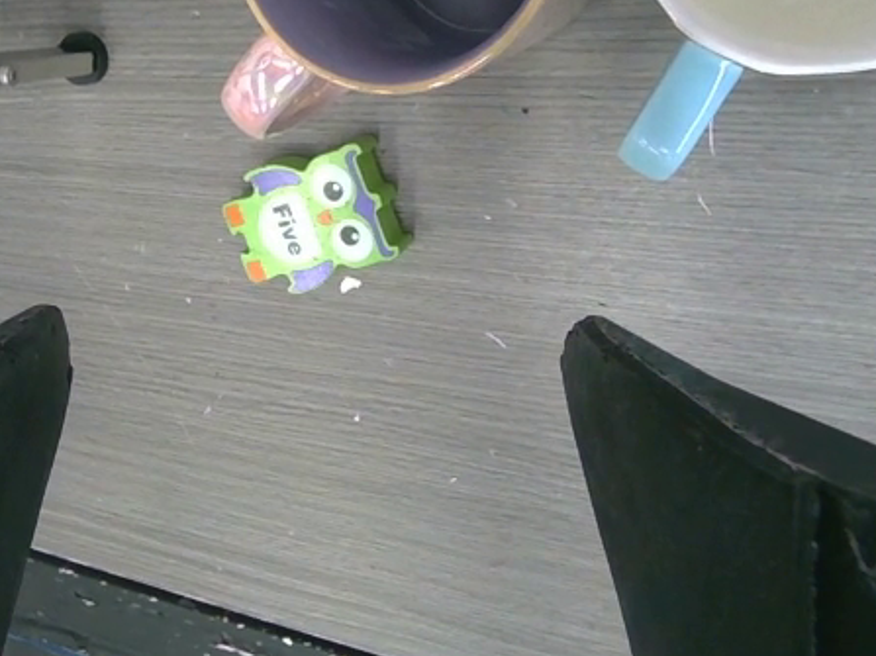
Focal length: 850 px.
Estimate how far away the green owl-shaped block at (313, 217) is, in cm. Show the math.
Actual span ≈ 6.6 cm
Edge pixels: (247, 243), (393, 187)
Apparent span = √((393 - 247)² + (243 - 187)²) = 156 px
Distance = focal length × actual span / apparent span = 850 × 6.6 / 156 = 36.0 cm
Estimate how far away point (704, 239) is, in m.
0.302
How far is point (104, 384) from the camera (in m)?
0.434
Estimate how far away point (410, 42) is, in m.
0.273
